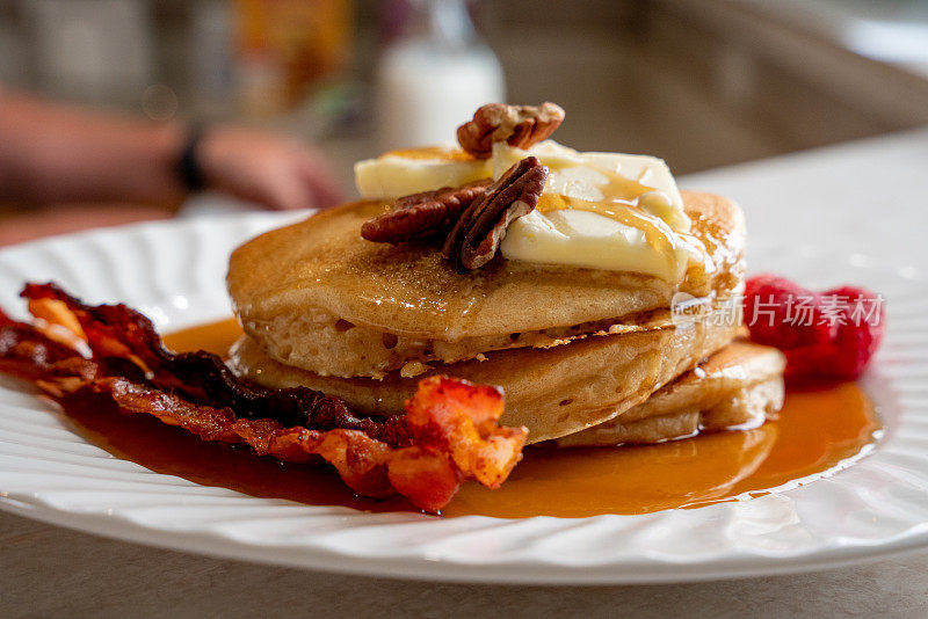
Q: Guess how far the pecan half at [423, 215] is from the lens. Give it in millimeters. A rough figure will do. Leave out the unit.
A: 308
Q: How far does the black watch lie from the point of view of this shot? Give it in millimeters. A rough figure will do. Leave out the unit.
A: 761
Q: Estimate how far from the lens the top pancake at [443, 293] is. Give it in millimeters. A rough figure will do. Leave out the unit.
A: 298
